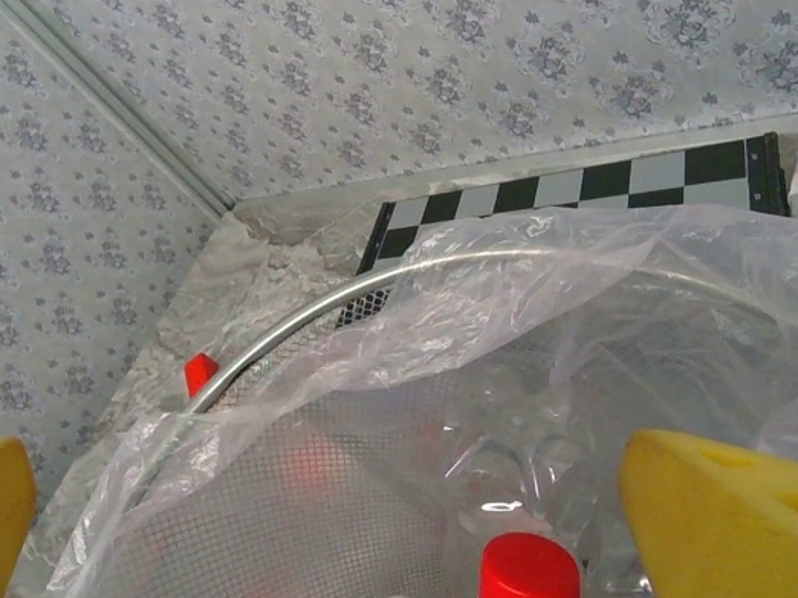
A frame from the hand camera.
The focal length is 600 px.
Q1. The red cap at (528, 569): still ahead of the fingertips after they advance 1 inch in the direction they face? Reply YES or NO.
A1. YES.

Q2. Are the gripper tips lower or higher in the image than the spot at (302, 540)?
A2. Higher.

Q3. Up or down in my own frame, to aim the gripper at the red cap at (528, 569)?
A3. Down.

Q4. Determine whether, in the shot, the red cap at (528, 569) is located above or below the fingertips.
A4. Below.

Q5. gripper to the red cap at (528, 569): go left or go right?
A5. right

